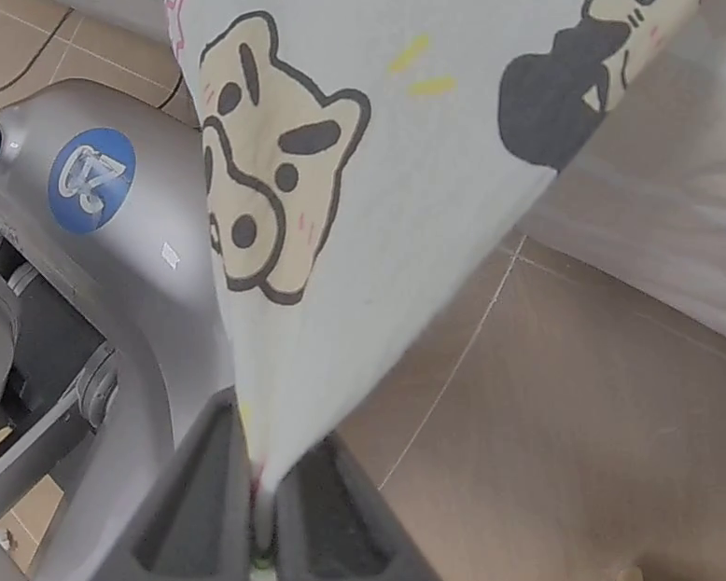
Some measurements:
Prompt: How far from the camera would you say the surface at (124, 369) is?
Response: approx. 36.2 centimeters

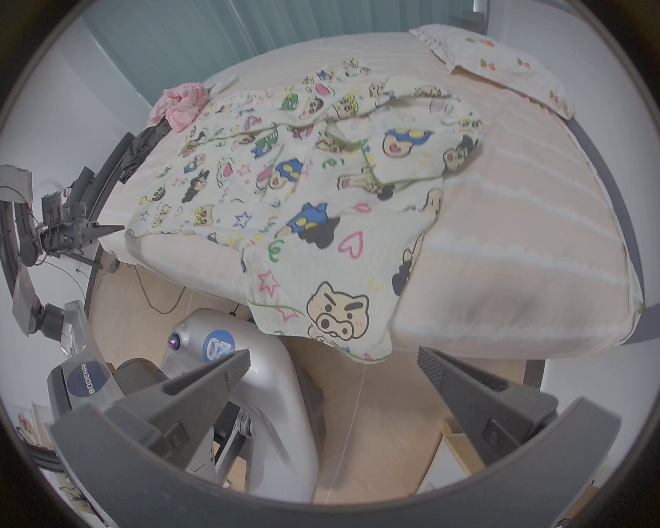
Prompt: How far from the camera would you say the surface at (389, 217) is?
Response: approx. 14.2 centimeters

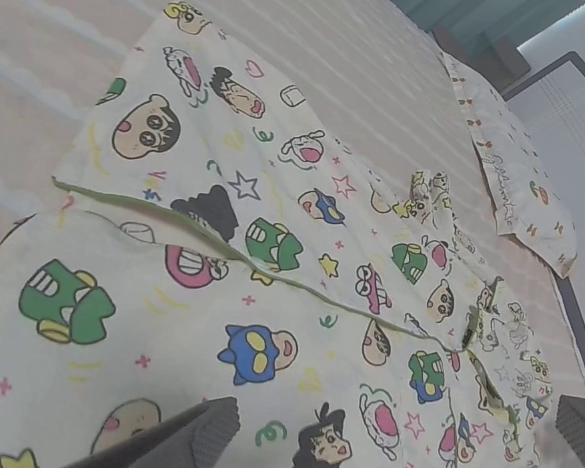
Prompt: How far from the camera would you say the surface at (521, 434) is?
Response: approx. 31.9 centimeters

